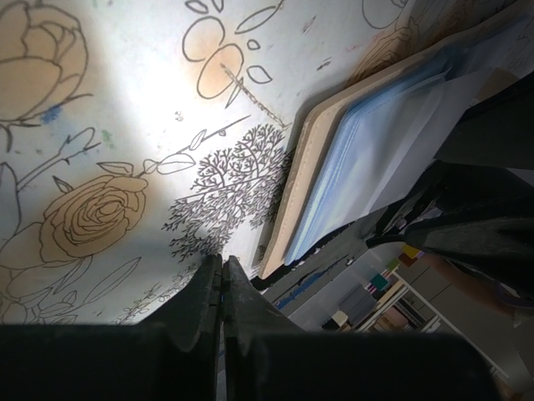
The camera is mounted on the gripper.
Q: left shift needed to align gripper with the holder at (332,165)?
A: No.
